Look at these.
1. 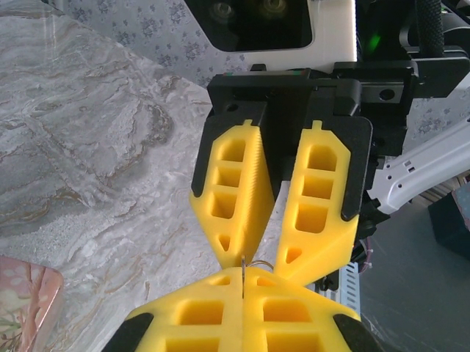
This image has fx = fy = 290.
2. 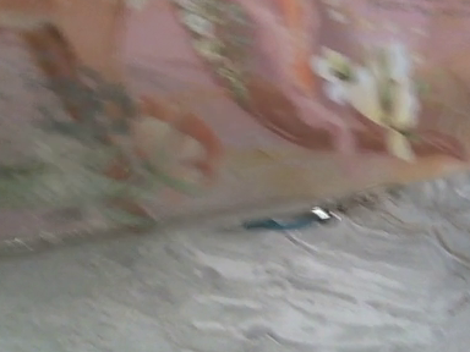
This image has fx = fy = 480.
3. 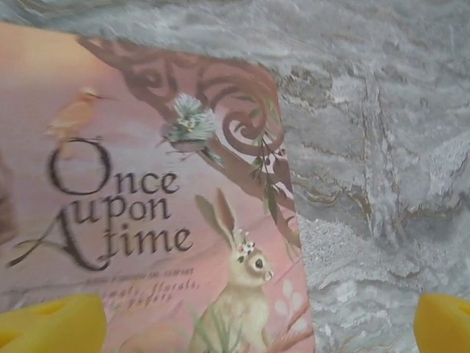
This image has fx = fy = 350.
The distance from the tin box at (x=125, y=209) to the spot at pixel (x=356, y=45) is 344 mm.
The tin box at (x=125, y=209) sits 162 mm from the camera.
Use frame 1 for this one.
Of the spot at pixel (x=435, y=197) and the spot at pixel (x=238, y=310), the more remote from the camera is the spot at pixel (x=435, y=197).
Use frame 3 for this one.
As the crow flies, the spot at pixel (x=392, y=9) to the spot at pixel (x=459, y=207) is 266 mm.
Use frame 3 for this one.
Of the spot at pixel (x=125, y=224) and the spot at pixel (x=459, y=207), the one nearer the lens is the spot at pixel (x=125, y=224).
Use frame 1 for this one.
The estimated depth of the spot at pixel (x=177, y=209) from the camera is 459 mm.
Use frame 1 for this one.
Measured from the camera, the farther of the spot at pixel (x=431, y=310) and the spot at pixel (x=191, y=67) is the spot at pixel (x=191, y=67).
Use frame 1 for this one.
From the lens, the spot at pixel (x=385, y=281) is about 544 mm away.
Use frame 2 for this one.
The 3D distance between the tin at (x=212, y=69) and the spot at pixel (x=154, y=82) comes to 13 mm.
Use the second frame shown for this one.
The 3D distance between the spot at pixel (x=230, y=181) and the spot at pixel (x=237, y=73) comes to 23 mm.
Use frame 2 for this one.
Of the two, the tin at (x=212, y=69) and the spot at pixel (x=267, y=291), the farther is the spot at pixel (x=267, y=291).
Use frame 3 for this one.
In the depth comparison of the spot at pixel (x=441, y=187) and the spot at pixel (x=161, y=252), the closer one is the spot at pixel (x=161, y=252).
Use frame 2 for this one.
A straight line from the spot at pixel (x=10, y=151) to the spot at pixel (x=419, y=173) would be 101 mm long.
